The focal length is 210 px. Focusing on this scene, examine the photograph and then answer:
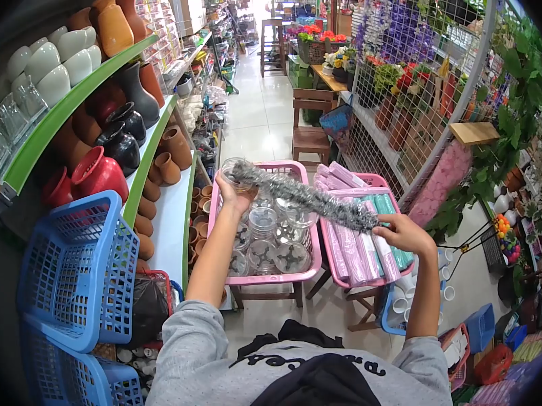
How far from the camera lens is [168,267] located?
77.2 cm

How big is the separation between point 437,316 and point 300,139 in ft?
5.324

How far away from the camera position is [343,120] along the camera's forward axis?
4.490 ft

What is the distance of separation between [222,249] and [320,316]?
113.2 centimetres

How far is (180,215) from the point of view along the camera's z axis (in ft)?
3.049

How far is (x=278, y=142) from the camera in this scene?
2.161 metres

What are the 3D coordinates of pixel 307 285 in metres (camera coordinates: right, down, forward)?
(0.240, 0.544, 1.273)

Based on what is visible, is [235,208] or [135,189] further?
[135,189]

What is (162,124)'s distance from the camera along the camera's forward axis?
71.9cm

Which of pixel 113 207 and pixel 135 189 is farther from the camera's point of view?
pixel 135 189

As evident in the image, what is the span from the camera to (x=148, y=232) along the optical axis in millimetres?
845

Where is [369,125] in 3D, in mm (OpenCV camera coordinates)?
(633, -497, 1158)

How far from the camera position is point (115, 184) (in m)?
0.416

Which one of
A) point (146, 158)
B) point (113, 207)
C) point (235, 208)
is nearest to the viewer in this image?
point (113, 207)

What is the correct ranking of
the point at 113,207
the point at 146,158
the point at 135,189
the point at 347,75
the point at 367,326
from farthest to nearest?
the point at 347,75
the point at 367,326
the point at 146,158
the point at 135,189
the point at 113,207

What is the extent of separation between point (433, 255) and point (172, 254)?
0.898 metres

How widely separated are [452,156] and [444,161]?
0.134 feet

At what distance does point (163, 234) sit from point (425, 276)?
98.3 cm

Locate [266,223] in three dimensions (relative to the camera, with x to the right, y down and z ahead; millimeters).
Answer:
(-15, 66, 653)

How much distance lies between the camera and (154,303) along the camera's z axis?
476mm

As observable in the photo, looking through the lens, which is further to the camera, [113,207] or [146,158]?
[146,158]

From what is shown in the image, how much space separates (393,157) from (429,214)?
15.28 inches

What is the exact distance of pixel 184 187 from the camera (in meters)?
1.022
